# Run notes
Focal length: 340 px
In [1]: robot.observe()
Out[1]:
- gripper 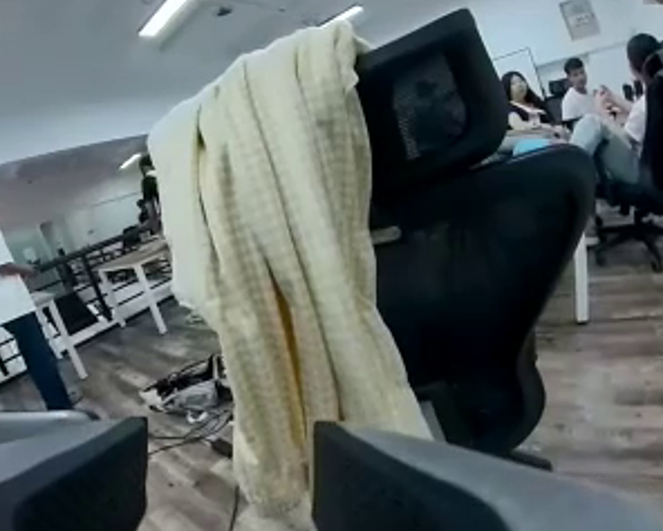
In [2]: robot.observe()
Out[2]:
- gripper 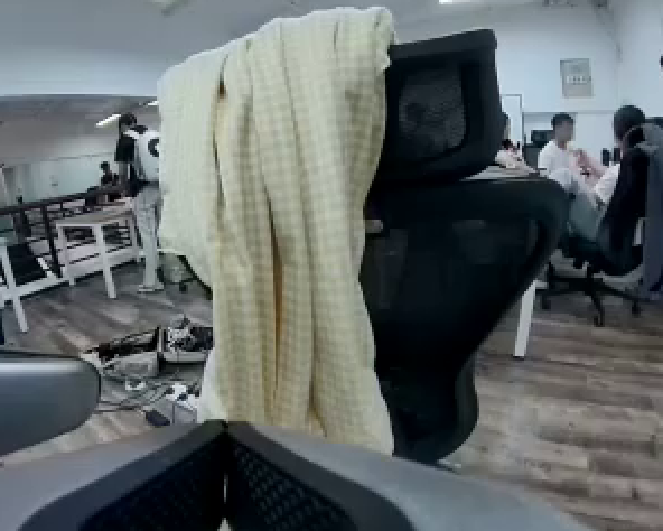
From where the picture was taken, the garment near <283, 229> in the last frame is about 16.3cm away.
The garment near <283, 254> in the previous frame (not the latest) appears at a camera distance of 16.0cm.
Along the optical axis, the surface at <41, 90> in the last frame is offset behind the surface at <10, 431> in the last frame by 222.5cm.
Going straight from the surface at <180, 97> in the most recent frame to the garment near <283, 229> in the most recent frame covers 12.2cm.
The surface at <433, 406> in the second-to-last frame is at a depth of 54.6cm.
